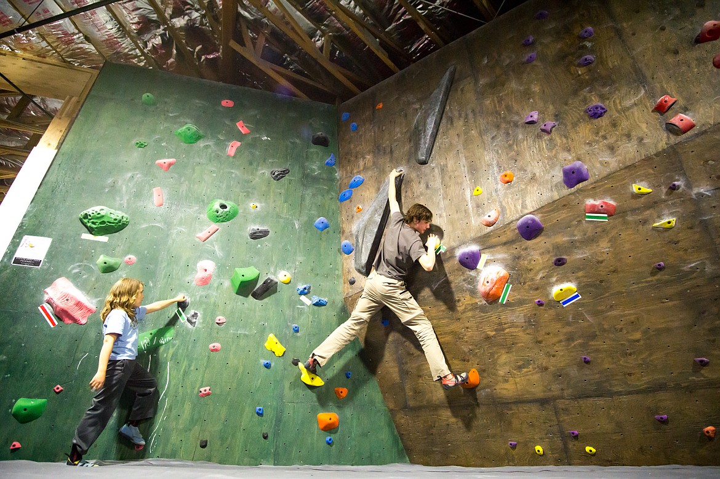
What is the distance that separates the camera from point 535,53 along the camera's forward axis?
10.0ft

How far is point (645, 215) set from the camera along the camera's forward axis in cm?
223

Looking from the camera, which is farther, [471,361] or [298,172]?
[298,172]

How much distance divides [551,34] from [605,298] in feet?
6.69

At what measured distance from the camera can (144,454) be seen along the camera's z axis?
2594 mm

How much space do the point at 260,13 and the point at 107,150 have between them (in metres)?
1.88

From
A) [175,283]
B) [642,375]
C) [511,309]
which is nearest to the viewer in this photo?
[642,375]

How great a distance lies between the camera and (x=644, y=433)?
6.82ft

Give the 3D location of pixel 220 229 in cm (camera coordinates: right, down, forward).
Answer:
(-120, -8, 342)

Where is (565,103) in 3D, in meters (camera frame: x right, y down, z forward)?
(1.42, -0.94, 2.76)

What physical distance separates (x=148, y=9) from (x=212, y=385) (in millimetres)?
3420

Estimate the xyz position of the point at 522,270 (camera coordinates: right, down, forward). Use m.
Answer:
(1.06, 0.21, 2.61)

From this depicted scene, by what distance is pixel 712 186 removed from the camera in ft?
6.81

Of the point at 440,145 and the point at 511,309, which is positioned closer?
the point at 511,309

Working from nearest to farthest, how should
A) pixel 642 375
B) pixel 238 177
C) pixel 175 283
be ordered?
pixel 642 375 → pixel 175 283 → pixel 238 177

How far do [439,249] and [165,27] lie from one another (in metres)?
3.40

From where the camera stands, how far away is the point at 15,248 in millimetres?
2887

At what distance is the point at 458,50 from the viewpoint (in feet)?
11.9

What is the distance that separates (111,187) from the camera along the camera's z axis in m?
3.31

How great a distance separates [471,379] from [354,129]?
270 centimetres

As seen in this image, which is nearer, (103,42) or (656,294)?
(656,294)

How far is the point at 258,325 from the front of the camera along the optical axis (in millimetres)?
3176

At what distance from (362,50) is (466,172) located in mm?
1924
